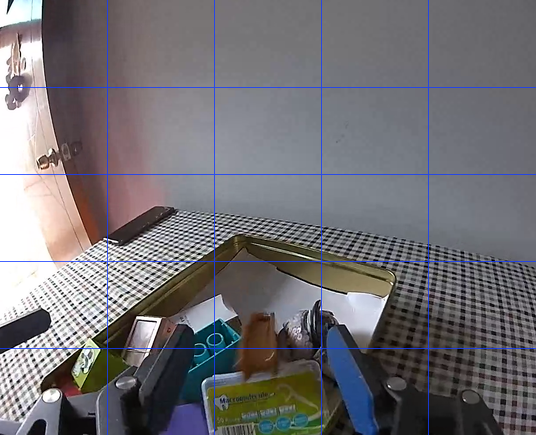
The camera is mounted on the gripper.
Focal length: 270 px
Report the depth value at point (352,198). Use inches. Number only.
15.5
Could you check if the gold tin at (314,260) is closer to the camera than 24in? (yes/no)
Yes
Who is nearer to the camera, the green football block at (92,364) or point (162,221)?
green football block at (92,364)
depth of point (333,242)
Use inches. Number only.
14.9
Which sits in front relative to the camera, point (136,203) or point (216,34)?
point (216,34)
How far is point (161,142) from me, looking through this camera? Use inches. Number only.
21.9
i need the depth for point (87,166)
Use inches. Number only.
30.0
